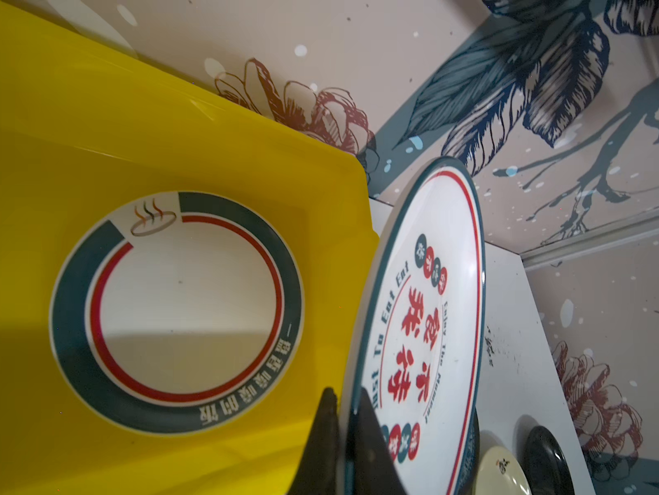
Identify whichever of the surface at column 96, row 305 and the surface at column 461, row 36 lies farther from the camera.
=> the surface at column 461, row 36
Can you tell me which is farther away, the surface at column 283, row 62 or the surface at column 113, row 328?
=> the surface at column 283, row 62
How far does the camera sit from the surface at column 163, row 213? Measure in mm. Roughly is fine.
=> ~243mm
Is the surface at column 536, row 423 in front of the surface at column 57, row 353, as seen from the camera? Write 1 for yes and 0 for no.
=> 0
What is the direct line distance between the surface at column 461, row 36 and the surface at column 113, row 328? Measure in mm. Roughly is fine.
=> ~372mm
